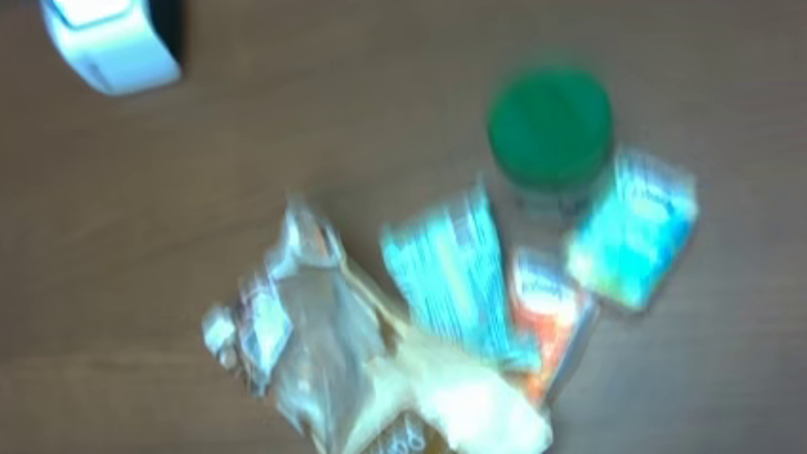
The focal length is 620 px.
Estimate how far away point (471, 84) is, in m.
0.446
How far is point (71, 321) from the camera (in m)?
0.511
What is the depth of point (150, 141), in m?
0.532
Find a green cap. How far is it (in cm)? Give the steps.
Pixel: (551, 111)
Endpoints: (488, 128), (612, 128)
Span in the image = 612 − 488 = 124 px
Physical span ≈ 6.4 cm
Distance = focal length × physical span ÷ span in the image = 620 × 6.4 ÷ 124 = 32.0 cm
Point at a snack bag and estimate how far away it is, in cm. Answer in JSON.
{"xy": [428, 432], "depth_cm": 32.8}
